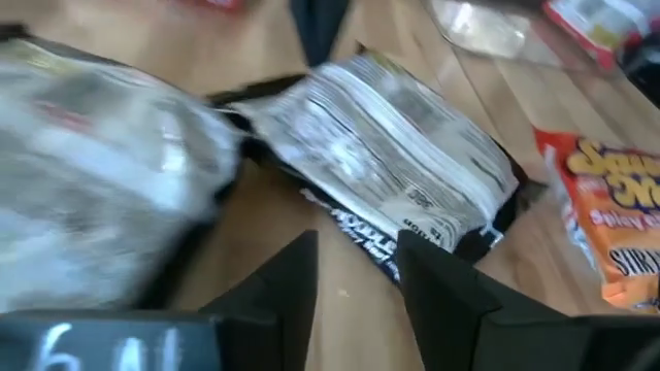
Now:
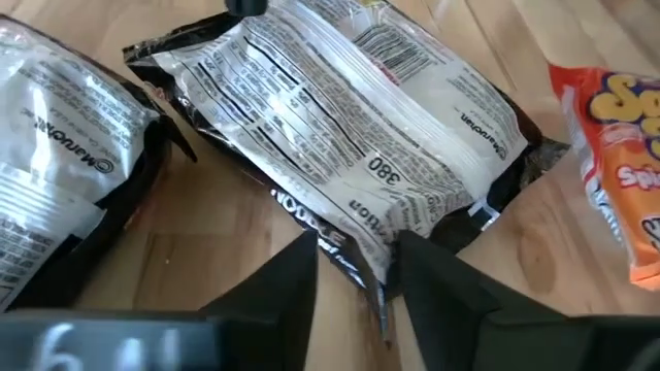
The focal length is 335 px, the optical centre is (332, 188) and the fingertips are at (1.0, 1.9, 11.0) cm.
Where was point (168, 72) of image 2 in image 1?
[248, 118]
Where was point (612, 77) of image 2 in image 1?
[582, 141]
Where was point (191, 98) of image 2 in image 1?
[268, 139]
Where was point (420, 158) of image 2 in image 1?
[446, 190]
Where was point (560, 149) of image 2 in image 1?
[541, 187]
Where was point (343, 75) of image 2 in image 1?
[383, 126]
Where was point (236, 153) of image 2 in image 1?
[307, 182]
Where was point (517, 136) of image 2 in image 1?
[511, 176]
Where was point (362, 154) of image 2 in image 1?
[403, 187]
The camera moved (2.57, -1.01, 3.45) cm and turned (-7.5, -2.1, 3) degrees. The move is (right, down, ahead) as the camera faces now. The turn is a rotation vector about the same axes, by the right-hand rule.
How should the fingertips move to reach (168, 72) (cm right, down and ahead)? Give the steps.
Match in image 1: (248, 118)
Lens distortion: small
With the camera's turn undone = (248, 118) rotated by (7.5, 2.1, -3) degrees = (253, 76)
Disparity in x = 253 - 168 = 85 px
Pixels from centre = 253 - 332 = -79 px
Depth = (focal length * move right - pixels from centre * move ahead) / disparity = (335 * 2.57 - (-79) * 3.45) / 85 = (860.95 - (-272.55)) / 85 = 1133.5 / 85 = 13.3 cm
Right of the camera = (x - centre x) * depth / focal length = (168 - 332) * 13.3 / 335 = -6.5 cm
Down from the camera = (y - centre y) * depth / focal length = (72 - 188) * 13.3 / 335 = -4.6 cm
From the fingertips = (right, down, depth) - fingertips = (-6.5, -4.6, 13.3) - (1.0, 1.9, 11.0) = (-7.5, -6.5, 2.3) cm
Between the fingers? no
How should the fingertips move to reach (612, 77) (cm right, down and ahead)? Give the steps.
Match in image 1: (582, 141)
Lens distortion: small
With the camera's turn undone = (582, 141) rotated by (7.5, 2.1, -3) degrees = (606, 79)
Disparity in x = 606 - 612 = -6 px, too small to triangulate
Depth ≈ 16.2 cm
Right of the camera ≈ 13.7 cm
Down from the camera ≈ -5.4 cm
From the fingertips = (right, down, depth) - fingertips = (13.7, -5.4, 16.2) - (1.0, 1.9, 11.0) = (12.7, -7.3, 5.2) cm
Between the fingers? no
